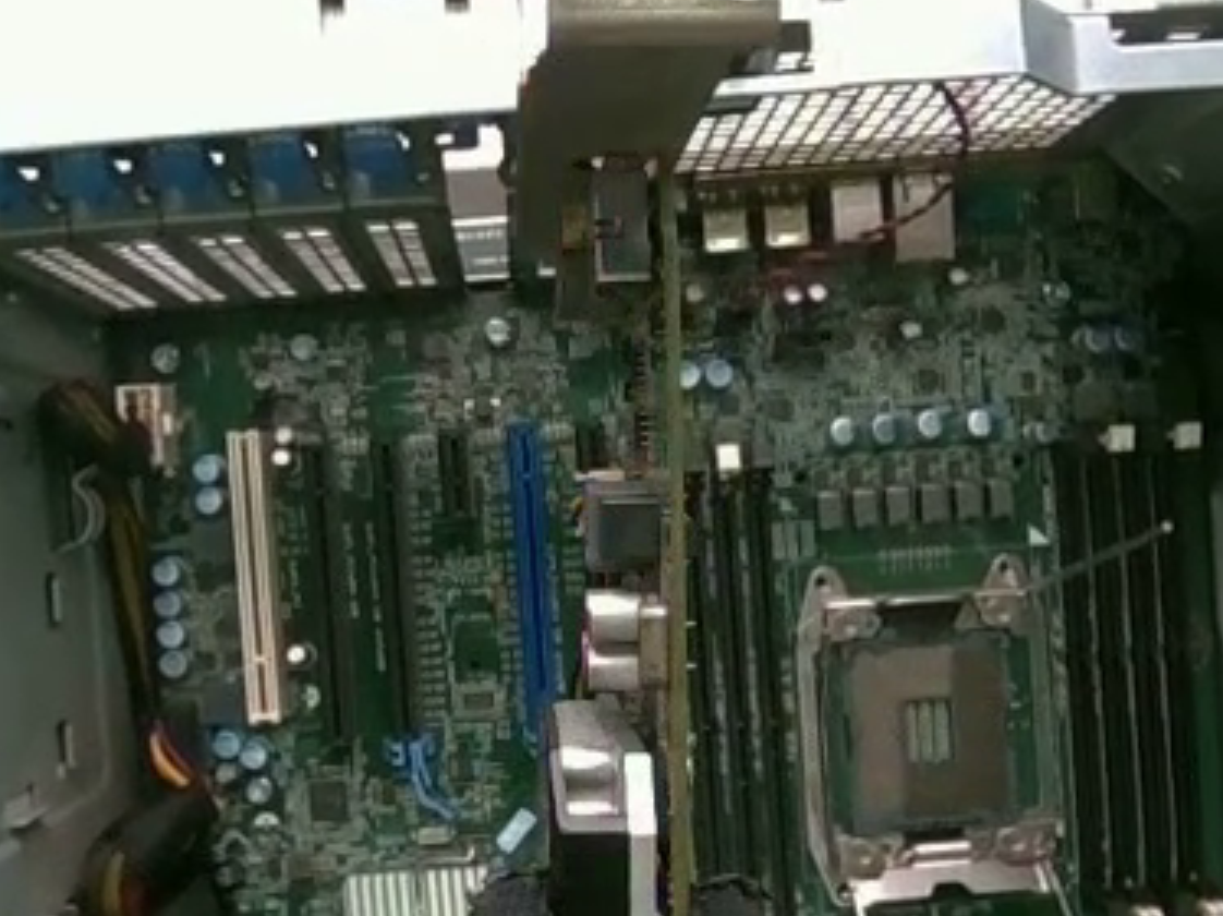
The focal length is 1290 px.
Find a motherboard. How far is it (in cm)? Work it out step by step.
Position in the image: (946, 600)
Endpoints: (169, 700), (1209, 617)
Apparent size = √((1209 − 169)² + (700 − 617)²) = 1043 px
Physical size ≈ 31.8 cm
Depth = focal length × physical size / apparent size = 1290 × 31.8 / 1043 = 39.3 cm
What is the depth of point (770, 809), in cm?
39.0
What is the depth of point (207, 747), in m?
0.39
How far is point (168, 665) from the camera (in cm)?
38.5
